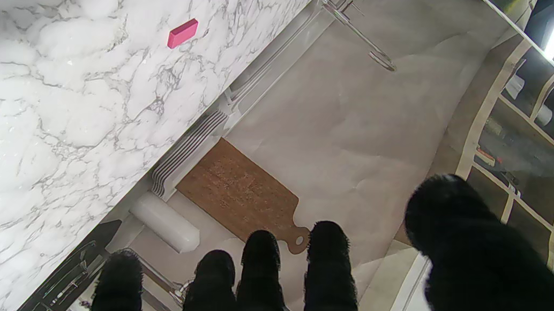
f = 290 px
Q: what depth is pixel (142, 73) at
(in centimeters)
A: 31.7 cm
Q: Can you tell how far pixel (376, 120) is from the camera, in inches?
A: 32.5 in
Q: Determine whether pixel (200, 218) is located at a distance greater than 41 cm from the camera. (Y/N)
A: Y
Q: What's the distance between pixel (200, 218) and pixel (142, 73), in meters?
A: 0.389 m
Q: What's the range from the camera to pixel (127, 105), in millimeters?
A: 336 mm
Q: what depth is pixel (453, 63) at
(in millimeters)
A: 984 mm
